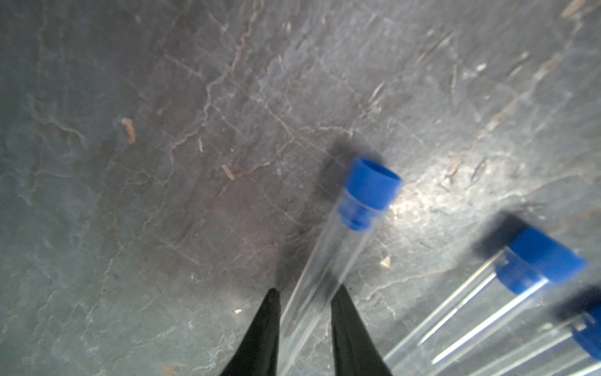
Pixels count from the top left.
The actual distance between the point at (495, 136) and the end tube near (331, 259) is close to 7.0 cm.
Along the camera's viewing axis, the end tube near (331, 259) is 8.9 cm out.
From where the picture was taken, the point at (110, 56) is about 7.0 cm away.
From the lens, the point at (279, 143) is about 7.5 cm away.
